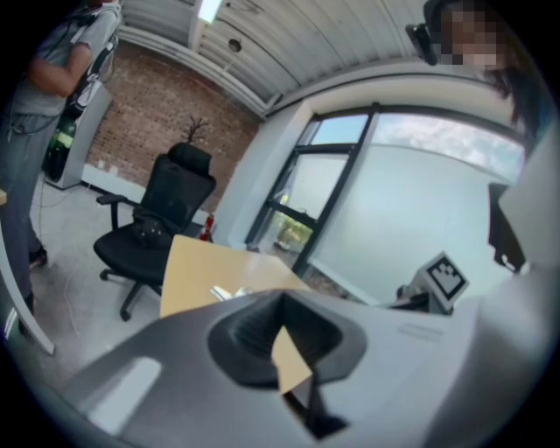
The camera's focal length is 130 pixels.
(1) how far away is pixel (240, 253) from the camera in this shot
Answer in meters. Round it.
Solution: Estimated at 0.68 m.
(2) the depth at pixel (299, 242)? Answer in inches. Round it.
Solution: Looks like 59 in.
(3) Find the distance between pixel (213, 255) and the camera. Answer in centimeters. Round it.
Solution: Estimated at 52 cm.
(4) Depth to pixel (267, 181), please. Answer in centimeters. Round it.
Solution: 172 cm or so.
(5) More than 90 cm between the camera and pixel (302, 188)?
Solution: yes
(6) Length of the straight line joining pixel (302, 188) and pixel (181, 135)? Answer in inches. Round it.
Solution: Roughly 88 in in a straight line.
